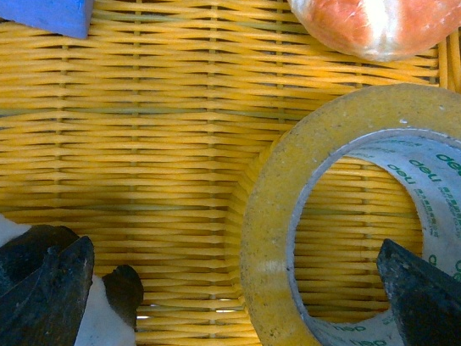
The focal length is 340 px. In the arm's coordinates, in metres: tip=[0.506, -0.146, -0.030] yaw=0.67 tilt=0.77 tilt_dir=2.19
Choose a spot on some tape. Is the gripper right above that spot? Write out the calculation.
Tape: pixel (409, 129)
Where the gripper would land: (234, 251)
Error right in the picture: about 0.057 m
Error up in the picture: about 0.039 m
Picture right, in the arm's axes = (cos(yaw), sin(yaw)) = (cos(0.67), sin(0.67)) = (0.784, 0.621)
Picture up, in the arm's axes = (-sin(yaw), cos(yaw)) = (-0.621, 0.784)
Move = error right * picture right + error up * picture up = 0.057 * (0.784, 0.621) + 0.039 * (-0.621, 0.784) = (0.020, 0.066) m
Target = tip + move = (0.506, -0.146) + (0.020, 0.066) = (0.526, -0.080) m
Distance to move = sqrt(0.020^2 + 0.066^2) = 0.069 m
Lined up (within 0.02 m)? 0.069 >= 0.02, so no
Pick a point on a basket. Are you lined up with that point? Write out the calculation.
Basket: pixel (127, 135)
Where the gripper would land: (234, 251)
Error right in the picture: about -0.041 m
Error up in the picture: about 0.053 m
Picture right, in the arm's axes = (cos(yaw), sin(yaw)) = (cos(0.67), sin(0.67)) = (0.784, 0.621)
Picture up, in the arm's axes = (-sin(yaw), cos(yaw)) = (-0.621, 0.784)
Move = error right * picture right + error up * picture up = -0.041 * (0.784, 0.621) + 0.053 * (-0.621, 0.784) = (-0.065, 0.016) m
Target = tip + move = (0.506, -0.146) + (-0.065, 0.016) = (0.441, -0.130) m
Distance to move = sqrt((-0.065)^2 + 0.016^2) = 0.067 m
Lined up (within 0.02 m)? 0.067 >= 0.02, so no
